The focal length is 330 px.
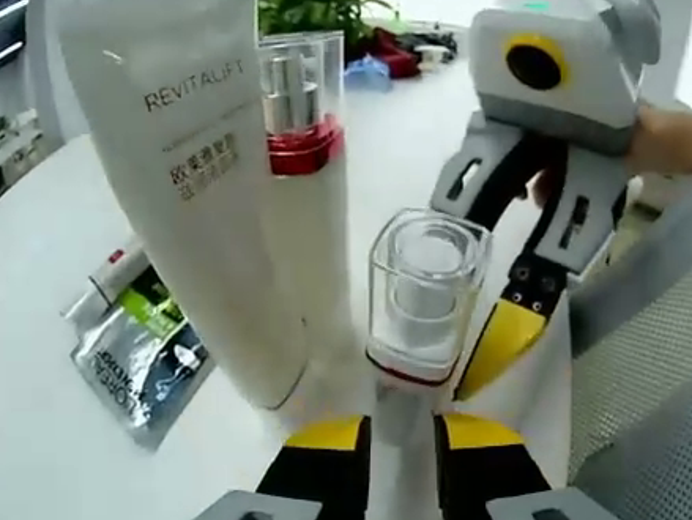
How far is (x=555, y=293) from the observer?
110mm

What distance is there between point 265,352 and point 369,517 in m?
0.096

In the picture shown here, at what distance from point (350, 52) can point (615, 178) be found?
34.55 inches

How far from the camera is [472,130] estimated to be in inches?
6.18

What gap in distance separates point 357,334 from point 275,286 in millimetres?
107

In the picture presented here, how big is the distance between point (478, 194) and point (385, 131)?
1.173 ft

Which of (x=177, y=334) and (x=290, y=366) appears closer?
(x=290, y=366)

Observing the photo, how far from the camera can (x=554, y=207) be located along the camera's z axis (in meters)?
0.121

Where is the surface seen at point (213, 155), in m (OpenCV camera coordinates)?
(-0.033, -0.025, 0.074)

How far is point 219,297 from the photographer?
0.091 metres

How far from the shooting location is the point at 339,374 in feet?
0.607

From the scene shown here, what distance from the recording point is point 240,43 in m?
0.071

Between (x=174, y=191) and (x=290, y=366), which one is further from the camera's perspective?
(x=290, y=366)

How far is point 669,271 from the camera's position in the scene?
0.139m

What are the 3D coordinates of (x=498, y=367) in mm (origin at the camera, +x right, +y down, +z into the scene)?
(58, 42, 114)

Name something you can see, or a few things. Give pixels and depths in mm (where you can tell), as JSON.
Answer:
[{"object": "tall white tube", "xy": [194, 199], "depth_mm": 72}, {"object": "small white bottle", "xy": [423, 289]}, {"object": "white pump bottle", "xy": [301, 122], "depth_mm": 110}]

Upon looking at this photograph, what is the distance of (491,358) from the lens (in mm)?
117

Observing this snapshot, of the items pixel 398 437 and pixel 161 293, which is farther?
pixel 161 293
